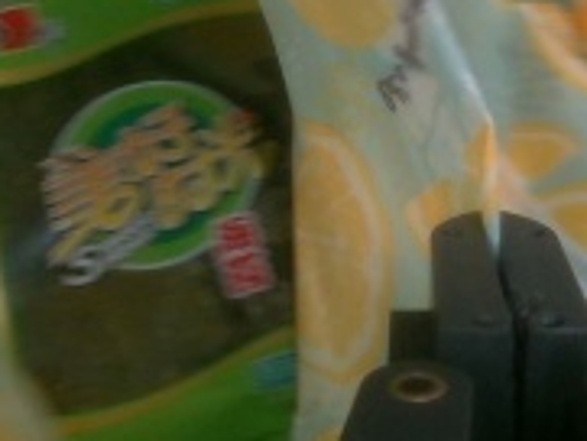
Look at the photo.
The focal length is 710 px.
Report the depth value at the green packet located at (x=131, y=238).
17.8cm.
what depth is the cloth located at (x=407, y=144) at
12.1cm.
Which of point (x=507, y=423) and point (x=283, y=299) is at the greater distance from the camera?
Point (x=283, y=299).
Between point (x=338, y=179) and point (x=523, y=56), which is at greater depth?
Point (x=523, y=56).
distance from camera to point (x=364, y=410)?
6.7cm.
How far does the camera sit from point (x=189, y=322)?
16.9cm.
